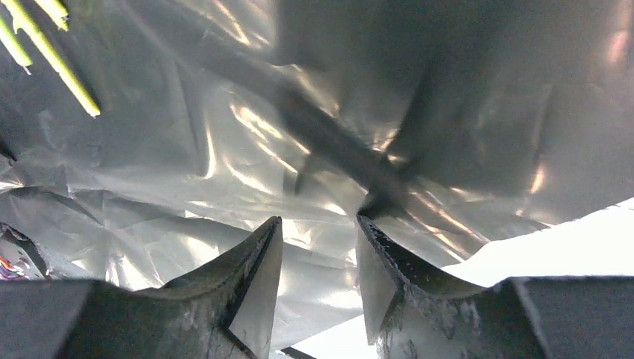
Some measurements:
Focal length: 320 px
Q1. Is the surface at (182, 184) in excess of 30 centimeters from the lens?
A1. No.

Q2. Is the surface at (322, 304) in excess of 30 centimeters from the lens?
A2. No.

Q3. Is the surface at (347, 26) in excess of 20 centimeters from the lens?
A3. No.

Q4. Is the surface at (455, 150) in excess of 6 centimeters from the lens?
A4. Yes.

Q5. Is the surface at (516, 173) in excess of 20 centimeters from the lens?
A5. No.

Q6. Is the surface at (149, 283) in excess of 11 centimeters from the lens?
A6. Yes.

